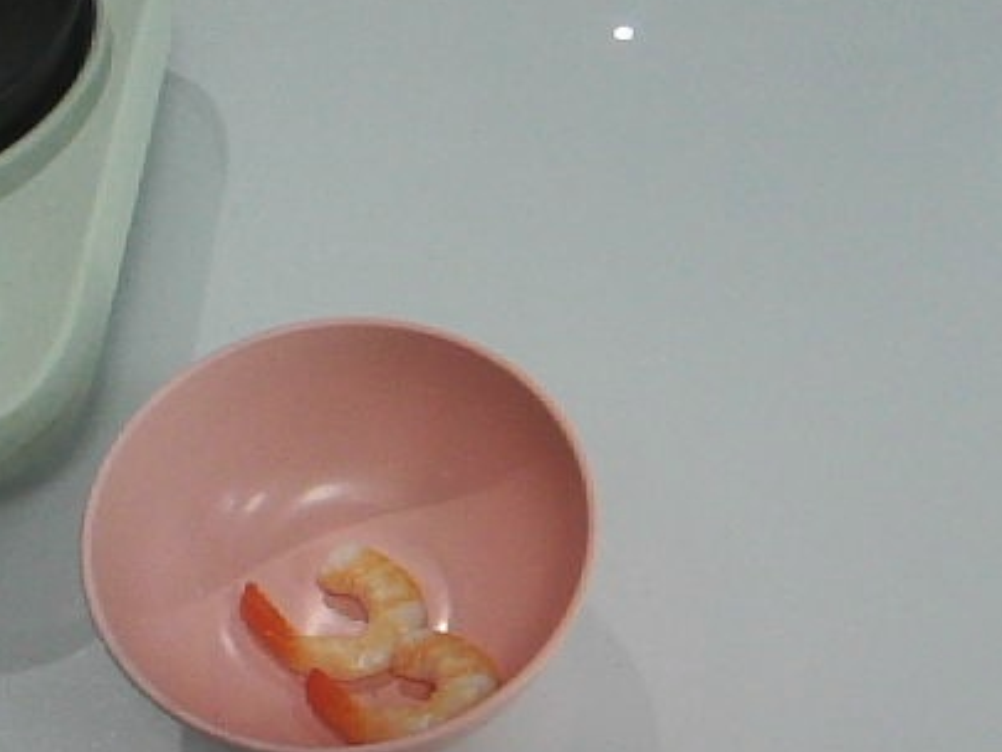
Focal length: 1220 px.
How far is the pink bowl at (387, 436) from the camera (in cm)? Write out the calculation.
Actual size ≈ 13.0 cm
Edges: (235, 745), (442, 331)
Apparent size = √((442 - 235)² + (745 - 331)²) = 463 px
Distance from the camera = focal length × actual size / apparent size = 1220 × 13.0 / 463 = 34.3 cm
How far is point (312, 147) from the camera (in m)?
0.471
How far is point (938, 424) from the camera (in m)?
0.403
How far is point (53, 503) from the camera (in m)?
0.394
